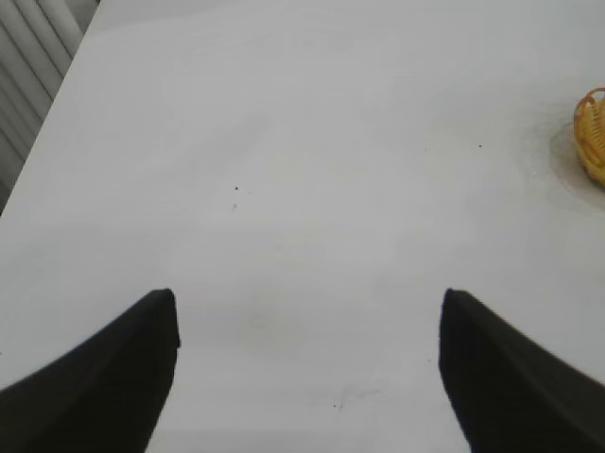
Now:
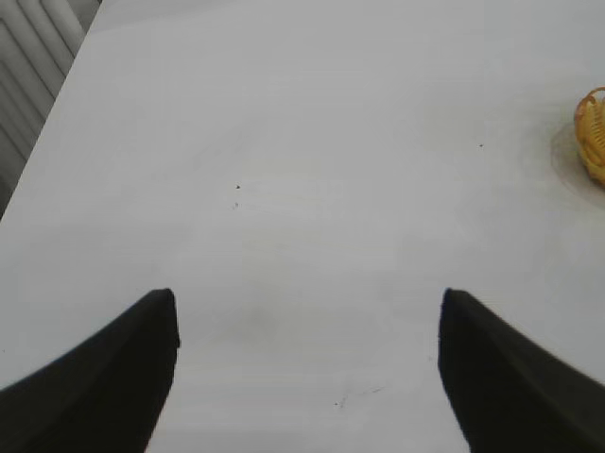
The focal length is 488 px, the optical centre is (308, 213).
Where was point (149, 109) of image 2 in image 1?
[148, 110]
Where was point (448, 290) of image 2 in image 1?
[449, 290]
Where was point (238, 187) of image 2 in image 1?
[237, 188]
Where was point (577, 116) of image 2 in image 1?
[576, 117]
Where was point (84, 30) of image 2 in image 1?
[82, 31]
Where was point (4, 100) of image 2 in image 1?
[2, 101]
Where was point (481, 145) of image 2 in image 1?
[480, 146]
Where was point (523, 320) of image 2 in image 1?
[523, 321]
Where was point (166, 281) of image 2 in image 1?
[165, 282]
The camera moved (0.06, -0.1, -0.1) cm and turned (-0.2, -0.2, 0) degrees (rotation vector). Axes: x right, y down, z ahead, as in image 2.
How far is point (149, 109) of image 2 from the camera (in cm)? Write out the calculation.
In image 1: (148, 110)
Lens distortion: small
Corrected for the turn = (148, 110) rotated by (0.2, 0.2, 0) degrees = (150, 108)
Parallax in x = 150 - 149 = 1 px, too small to triangulate
Depth by eye ≈ 50.1 cm
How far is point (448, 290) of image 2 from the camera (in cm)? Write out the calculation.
In image 1: (449, 290)
Lens distortion: small
Corrected for the turn = (449, 290) rotated by (0.2, 0.2, 0) degrees = (451, 288)
Parallax in x = 451 - 448 = 3 px, too small to triangulate
Depth by eye ≈ 37.2 cm
